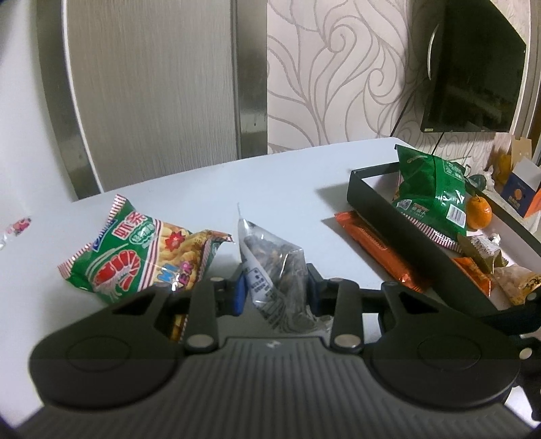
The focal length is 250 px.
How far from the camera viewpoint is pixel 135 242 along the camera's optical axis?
6.48 inches

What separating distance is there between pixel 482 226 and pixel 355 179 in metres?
0.186

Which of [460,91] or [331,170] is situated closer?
[331,170]

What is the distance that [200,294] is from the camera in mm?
89

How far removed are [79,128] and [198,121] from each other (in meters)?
0.214

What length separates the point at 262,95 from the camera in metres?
0.401

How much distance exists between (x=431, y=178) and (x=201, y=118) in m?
0.358

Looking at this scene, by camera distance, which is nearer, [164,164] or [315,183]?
[315,183]

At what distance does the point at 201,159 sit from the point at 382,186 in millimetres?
311

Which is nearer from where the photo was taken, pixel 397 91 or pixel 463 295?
pixel 463 295

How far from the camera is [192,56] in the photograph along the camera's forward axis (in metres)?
0.329

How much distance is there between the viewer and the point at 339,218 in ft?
0.854

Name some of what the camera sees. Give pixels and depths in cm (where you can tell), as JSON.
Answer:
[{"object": "white table", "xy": [270, 182], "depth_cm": 33.5}, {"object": "green shrimp-chip bag", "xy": [134, 257], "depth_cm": 15.6}, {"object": "monitor", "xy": [473, 67]}]

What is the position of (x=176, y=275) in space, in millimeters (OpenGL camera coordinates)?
(-68, -46, -161)

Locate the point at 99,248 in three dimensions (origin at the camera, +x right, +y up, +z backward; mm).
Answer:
(-133, -30, -157)

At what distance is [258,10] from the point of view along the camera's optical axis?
1.007ft

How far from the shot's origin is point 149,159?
0.401 metres

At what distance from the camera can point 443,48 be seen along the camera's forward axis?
1.412 feet
